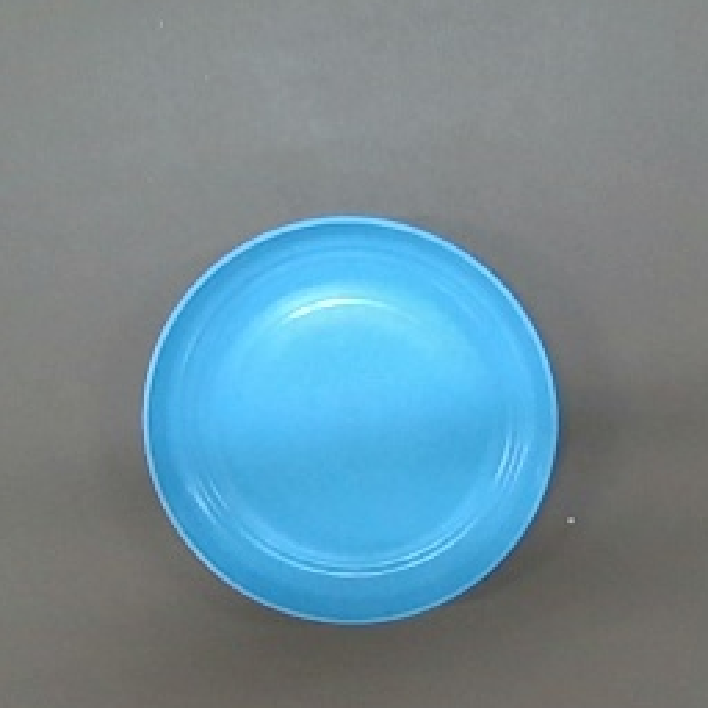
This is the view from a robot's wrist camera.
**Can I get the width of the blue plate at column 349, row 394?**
~0.198 metres

